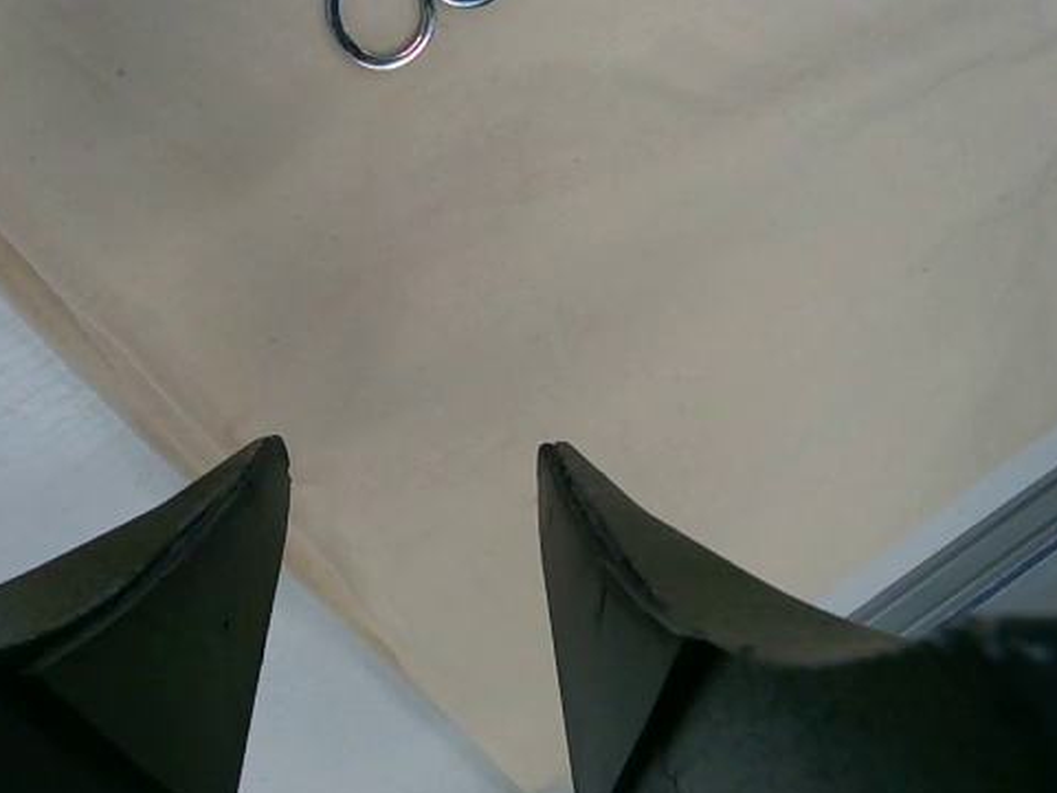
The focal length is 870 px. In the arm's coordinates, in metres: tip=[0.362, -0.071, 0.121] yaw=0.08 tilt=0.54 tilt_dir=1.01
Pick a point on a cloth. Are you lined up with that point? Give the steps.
Cloth: pixel (763, 211)
Where the gripper would land: (302, 264)
Error right in the image ~ 0.152 m
Error up in the image ~ 0.000 m
Image right, in the arm's axes = (cos(yaw), sin(yaw)) = (cos(0.08), sin(0.08)) = (0.997, 0.080)
Image up, in the arm's axes = (-sin(yaw), cos(yaw)) = (-0.080, 0.997)
Move = error right * image right + error up * image up = 0.152 * (0.997, 0.080) + 0.000 * (-0.080, 0.997) = (0.152, 0.012) m
Target = tip + move = (0.362, -0.071) + (0.152, 0.012) = (0.514, -0.059) m
Length of the move = sqrt(0.152**2 + 0.012**2) = 0.152 m
Lined up (within 0.02 m)? 0.152 >= 0.02, so no
